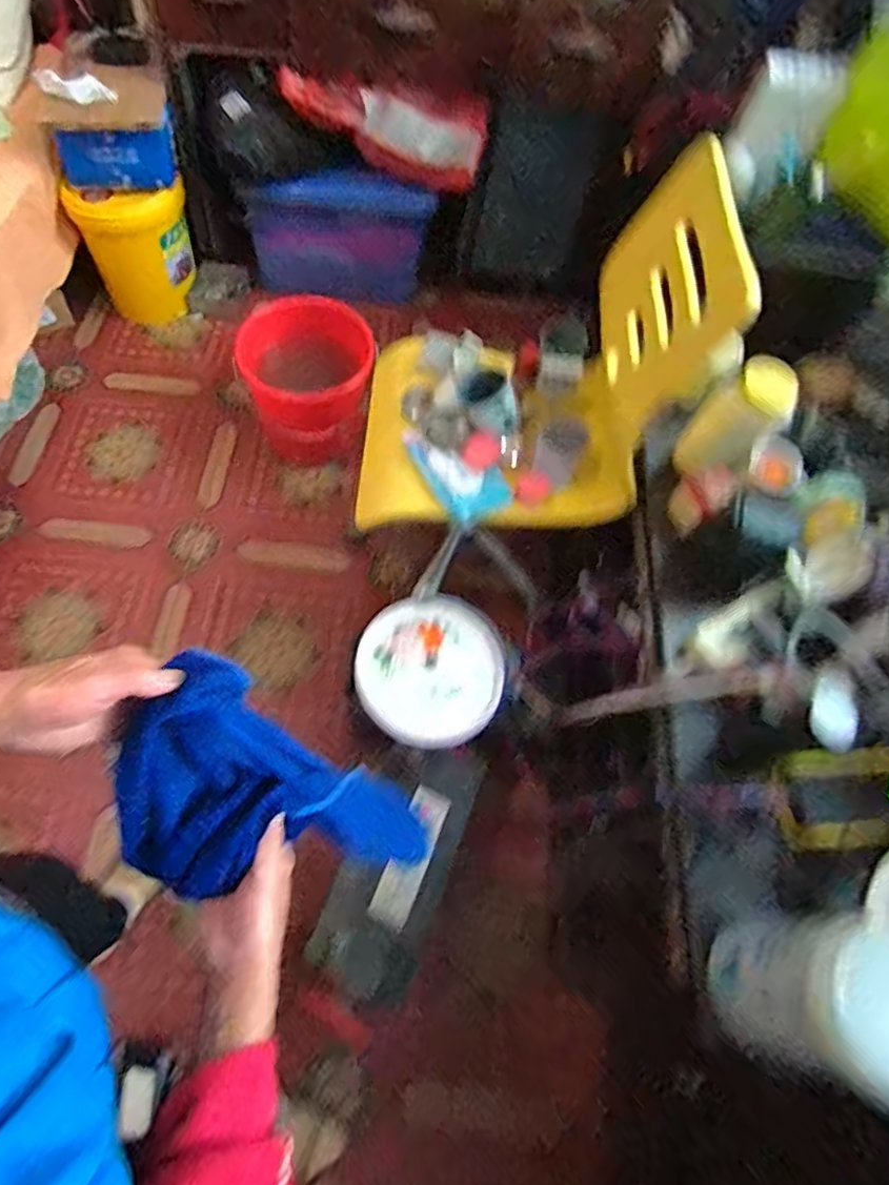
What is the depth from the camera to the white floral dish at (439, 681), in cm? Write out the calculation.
Edges: (438, 593), (437, 749)
Physical size across the line of sight ~ 26.5 cm
Size in pixels = sqrt((438 - 437)**2 + (749 - 593)**2) = 156 px
Focal length ~ 630 px
Distance = focal length * physical size / size in pixels = 630 * 26.5 / 156 = 107.0 cm
